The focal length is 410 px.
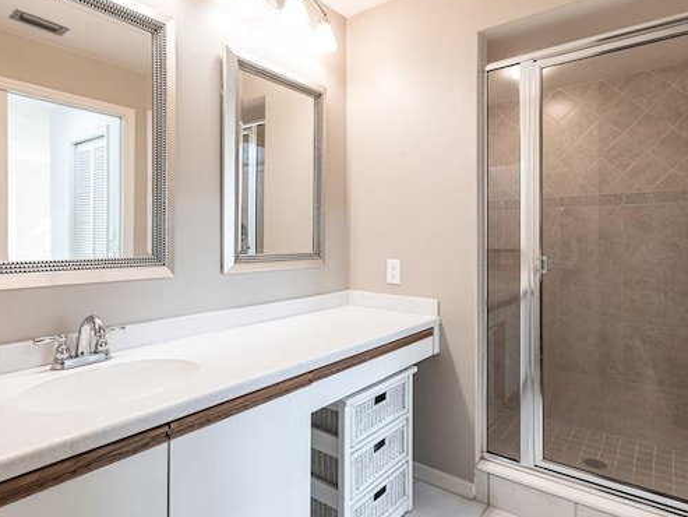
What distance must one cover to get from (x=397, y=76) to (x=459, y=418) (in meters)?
1.69

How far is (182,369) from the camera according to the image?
4.16ft

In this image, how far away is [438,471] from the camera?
196cm

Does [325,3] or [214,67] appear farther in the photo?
[325,3]

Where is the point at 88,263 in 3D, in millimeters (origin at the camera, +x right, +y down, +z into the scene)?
(-796, 15, 1307)

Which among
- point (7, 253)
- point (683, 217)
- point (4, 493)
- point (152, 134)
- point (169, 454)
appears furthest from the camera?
point (683, 217)

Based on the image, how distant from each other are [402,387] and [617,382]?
1312 mm

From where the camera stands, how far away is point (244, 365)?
120 centimetres

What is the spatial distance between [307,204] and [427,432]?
1.26 metres

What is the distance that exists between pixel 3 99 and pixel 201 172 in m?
0.60

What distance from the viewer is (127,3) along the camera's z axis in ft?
4.47

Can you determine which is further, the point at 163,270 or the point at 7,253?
the point at 163,270

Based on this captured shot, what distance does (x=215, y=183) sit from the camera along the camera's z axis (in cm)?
164

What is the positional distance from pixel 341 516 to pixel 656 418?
5.53 feet

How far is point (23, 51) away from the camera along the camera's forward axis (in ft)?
3.90

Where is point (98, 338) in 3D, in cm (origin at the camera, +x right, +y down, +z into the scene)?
(-74, 24, 126)

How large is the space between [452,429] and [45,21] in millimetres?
2152

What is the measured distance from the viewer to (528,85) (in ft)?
5.97

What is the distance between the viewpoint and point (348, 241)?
2273 mm

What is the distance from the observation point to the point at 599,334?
2.19 meters

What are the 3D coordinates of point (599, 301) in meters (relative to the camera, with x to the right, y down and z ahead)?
(1.34, 0.22, 2.13)

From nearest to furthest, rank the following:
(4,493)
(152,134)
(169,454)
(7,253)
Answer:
(4,493)
(169,454)
(7,253)
(152,134)
